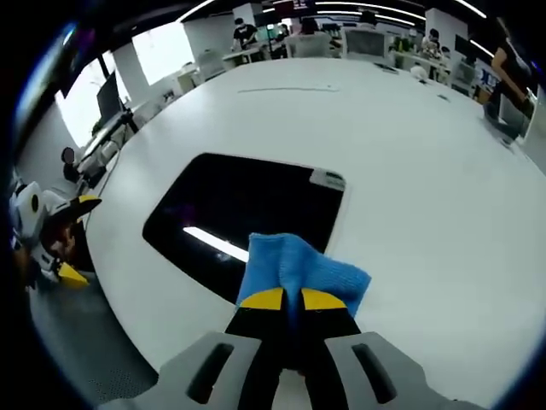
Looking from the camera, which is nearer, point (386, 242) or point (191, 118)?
point (386, 242)

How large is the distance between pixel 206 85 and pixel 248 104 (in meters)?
0.546

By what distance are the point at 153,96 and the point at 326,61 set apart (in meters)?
4.880

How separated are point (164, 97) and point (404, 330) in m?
5.535

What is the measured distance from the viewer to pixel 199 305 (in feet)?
0.438

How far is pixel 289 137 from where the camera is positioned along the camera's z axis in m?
0.251

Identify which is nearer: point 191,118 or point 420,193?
point 420,193

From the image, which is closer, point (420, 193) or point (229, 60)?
point (420, 193)

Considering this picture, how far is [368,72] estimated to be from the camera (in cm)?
47.5

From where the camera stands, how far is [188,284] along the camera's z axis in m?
0.146

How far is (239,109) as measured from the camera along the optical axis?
350 millimetres

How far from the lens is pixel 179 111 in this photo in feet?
1.574

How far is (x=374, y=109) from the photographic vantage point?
0.918ft

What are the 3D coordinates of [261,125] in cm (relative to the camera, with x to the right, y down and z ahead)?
(-4.0, -14.4, 28.7)

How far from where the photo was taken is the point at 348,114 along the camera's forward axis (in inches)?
10.81

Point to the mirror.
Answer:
[247, 213]

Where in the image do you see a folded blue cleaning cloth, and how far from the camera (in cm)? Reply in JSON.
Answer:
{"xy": [300, 268], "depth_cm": 11.5}

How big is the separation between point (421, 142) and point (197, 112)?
1.745 feet

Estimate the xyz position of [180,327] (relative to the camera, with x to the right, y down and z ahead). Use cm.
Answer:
(-9.8, 11.2, 12.1)
